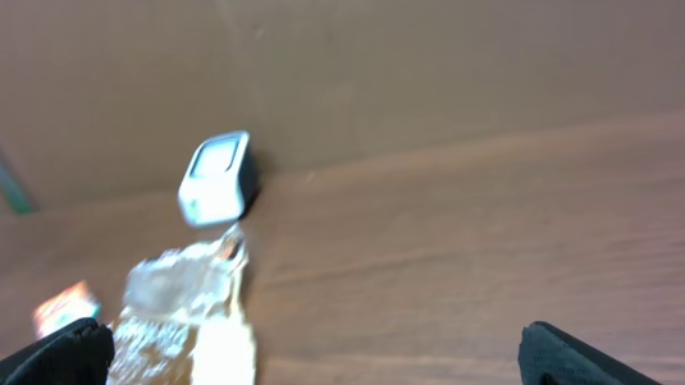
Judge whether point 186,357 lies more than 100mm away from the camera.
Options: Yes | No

Yes

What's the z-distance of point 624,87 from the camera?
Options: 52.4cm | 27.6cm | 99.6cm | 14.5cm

52.4cm

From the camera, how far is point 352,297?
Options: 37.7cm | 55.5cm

37.7cm

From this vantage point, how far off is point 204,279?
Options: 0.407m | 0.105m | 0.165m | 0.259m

0.407m

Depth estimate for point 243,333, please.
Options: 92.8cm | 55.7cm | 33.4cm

33.4cm

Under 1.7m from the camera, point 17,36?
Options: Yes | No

Yes

